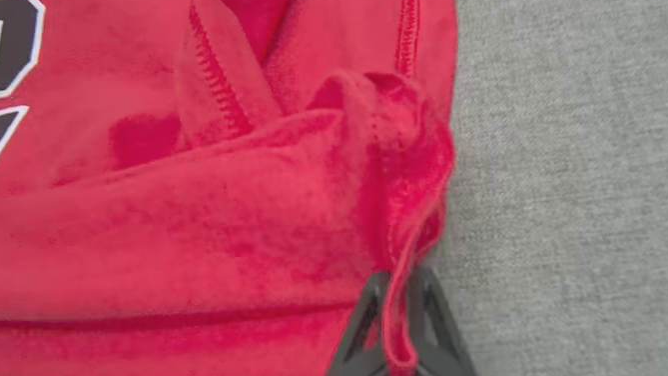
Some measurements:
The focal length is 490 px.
I'd like the distance from the camera to the surface at (559, 106).
Options: 12.1 cm | 6.9 cm
12.1 cm
What is the depth value of the surface at (613, 203)?
Options: 10.3 cm | 6.3 cm
10.3 cm
Which is further off, the surface at (656, 129) or the surface at (611, 13)?
Options: the surface at (656, 129) | the surface at (611, 13)
the surface at (611, 13)
What's the camera's distance to the surface at (641, 36)?
Options: 12.6 cm | 7.0 cm
12.6 cm
